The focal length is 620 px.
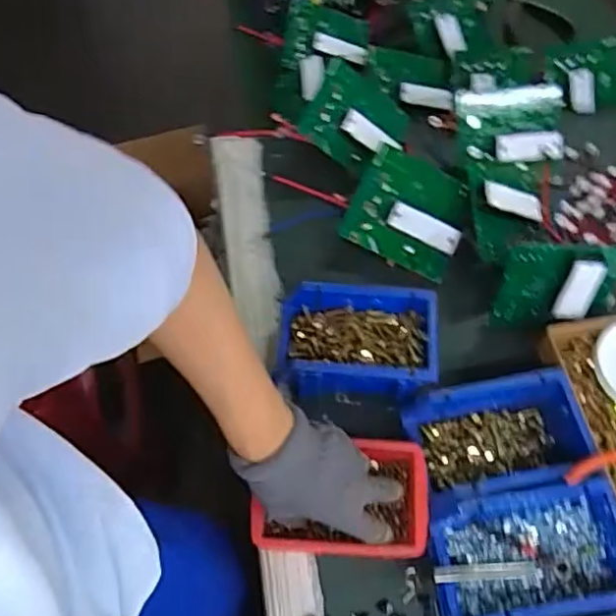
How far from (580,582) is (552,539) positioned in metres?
0.039

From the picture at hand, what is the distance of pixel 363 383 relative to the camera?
23.89 inches

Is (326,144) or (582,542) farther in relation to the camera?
(326,144)

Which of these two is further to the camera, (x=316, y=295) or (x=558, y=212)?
(x=558, y=212)

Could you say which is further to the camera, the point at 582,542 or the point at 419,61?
the point at 419,61

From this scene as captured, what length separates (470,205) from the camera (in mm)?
694

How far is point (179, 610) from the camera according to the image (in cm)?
46.0

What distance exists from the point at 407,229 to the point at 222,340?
13.34 inches

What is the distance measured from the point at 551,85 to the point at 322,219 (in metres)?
0.443

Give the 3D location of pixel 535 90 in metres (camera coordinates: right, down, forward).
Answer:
(0.343, -0.326, 0.904)

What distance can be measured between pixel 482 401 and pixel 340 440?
168mm

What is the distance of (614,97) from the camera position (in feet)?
2.995

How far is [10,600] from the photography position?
0.723ft

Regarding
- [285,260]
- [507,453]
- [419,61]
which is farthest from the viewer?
[419,61]

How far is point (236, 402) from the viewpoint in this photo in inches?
17.93

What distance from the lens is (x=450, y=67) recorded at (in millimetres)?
920

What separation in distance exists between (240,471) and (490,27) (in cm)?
99.9

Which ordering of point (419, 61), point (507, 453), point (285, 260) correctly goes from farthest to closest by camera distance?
point (419, 61)
point (285, 260)
point (507, 453)

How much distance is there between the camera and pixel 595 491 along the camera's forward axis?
1.706 feet

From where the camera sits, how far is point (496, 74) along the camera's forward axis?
0.912 meters

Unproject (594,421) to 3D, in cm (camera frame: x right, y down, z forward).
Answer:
(28.0, 11.1, 58.2)

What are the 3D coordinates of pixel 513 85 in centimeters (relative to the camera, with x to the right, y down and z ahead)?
(31.2, -33.6, 91.6)

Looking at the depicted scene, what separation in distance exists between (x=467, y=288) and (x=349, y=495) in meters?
0.302
